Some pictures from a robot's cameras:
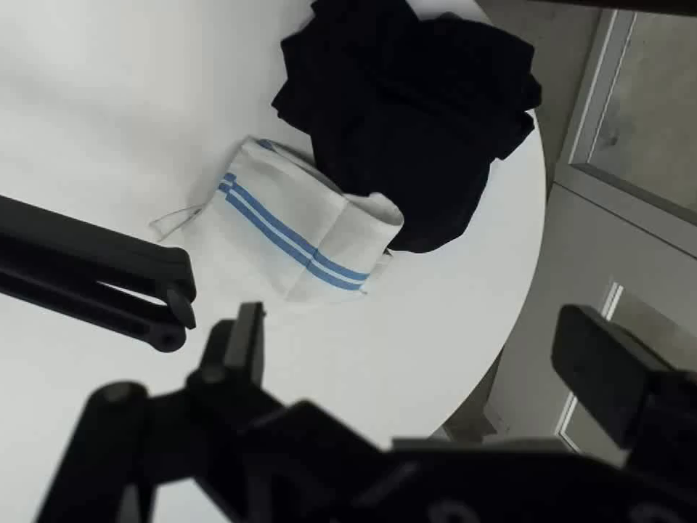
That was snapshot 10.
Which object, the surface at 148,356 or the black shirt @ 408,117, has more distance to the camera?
surface at 148,356
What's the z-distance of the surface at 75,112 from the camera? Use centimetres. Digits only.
51.0
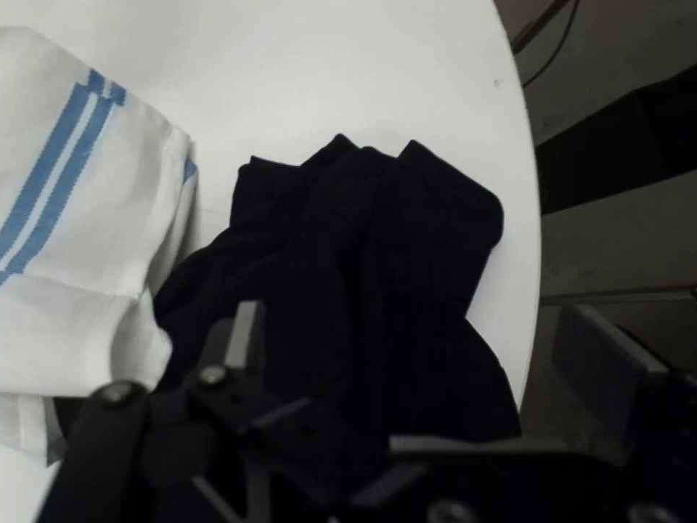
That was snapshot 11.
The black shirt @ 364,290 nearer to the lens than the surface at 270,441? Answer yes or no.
no
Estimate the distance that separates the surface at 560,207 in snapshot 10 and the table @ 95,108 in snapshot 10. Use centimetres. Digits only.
139.5
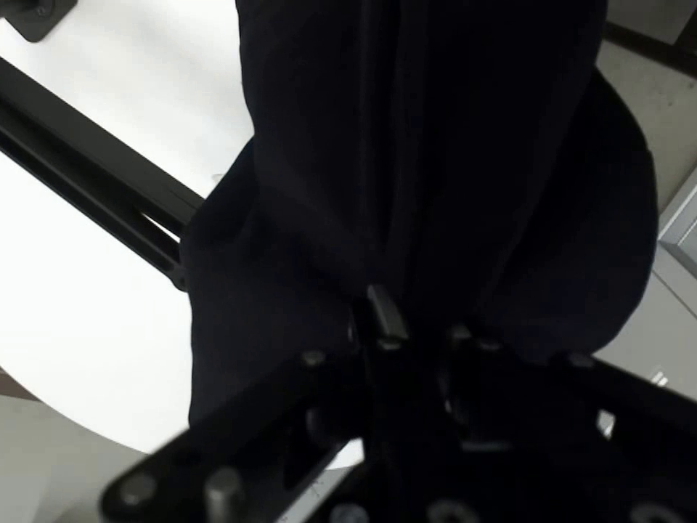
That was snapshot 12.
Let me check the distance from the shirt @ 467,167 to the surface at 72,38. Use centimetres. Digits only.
53.6
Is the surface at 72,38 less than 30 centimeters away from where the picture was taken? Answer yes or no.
no
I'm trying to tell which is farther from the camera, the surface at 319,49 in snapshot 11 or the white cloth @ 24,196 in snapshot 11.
surface at 319,49 in snapshot 11
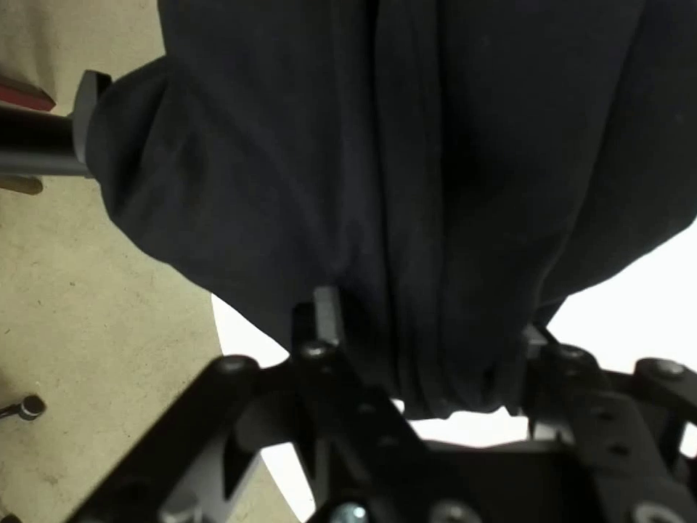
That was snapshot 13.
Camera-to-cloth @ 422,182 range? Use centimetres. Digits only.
13.1
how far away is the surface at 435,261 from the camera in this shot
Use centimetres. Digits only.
13.2
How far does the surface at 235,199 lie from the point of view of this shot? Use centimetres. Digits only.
18.0
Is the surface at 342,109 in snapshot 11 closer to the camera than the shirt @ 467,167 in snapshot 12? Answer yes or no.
no
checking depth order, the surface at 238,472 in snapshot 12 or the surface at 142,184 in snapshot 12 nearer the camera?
surface at 238,472 in snapshot 12
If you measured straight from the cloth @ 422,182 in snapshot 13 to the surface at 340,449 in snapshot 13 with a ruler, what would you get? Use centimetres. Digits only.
6.7
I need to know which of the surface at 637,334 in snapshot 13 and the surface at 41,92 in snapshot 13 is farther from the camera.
surface at 41,92 in snapshot 13
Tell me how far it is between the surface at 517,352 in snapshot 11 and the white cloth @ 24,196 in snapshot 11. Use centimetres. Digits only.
32.3
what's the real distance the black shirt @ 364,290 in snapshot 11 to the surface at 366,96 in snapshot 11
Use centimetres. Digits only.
15.5
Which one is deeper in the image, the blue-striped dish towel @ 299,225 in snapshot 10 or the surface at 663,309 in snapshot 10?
surface at 663,309 in snapshot 10
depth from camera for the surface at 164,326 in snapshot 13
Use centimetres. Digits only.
132.0
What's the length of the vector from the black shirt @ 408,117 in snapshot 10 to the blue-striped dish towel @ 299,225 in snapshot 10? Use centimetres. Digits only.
15.8
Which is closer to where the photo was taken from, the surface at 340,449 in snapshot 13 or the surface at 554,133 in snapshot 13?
surface at 340,449 in snapshot 13
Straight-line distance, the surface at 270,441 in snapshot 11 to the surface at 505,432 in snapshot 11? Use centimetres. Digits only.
26.6
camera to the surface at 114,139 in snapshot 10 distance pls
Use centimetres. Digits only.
53.2
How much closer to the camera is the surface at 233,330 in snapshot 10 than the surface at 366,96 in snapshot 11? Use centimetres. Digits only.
25.2
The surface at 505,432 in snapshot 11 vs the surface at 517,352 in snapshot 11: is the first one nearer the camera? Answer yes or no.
yes
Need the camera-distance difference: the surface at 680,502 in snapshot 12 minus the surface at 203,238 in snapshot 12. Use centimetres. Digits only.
-13.3
